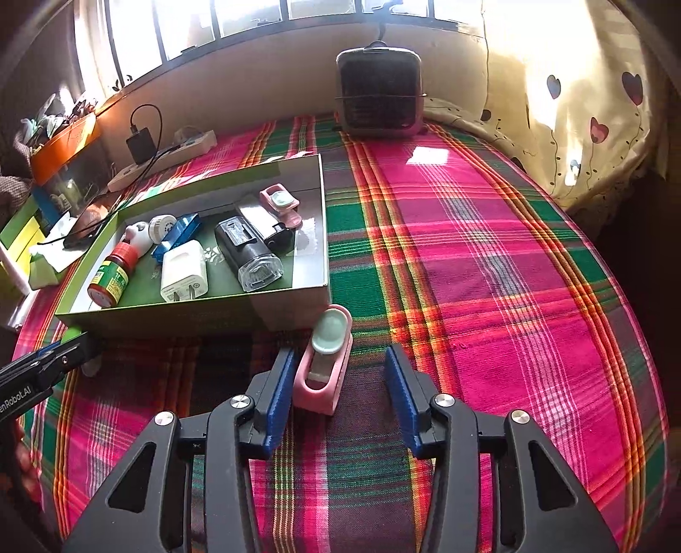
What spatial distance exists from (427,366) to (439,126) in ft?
1.332

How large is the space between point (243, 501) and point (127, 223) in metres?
0.313

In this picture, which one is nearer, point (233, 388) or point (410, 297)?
point (233, 388)

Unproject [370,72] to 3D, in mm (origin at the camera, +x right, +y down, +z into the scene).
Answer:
(40, -266, 245)

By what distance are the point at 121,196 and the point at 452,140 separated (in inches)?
22.11

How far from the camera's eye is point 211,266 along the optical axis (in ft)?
0.591

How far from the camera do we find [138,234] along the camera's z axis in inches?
7.71

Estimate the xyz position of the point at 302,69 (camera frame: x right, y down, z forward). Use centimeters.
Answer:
(-6.9, -41.3, 37.0)

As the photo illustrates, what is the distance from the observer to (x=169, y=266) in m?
0.154

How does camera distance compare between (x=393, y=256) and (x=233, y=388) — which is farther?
(x=393, y=256)

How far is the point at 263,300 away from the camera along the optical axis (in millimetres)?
120

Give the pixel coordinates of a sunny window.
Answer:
(238, 25)

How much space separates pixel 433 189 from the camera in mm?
223

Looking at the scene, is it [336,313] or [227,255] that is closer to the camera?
[336,313]

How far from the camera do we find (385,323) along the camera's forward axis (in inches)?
5.54

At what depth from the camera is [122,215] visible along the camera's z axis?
0.216 m

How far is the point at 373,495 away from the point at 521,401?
86 millimetres

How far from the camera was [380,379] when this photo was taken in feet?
0.397
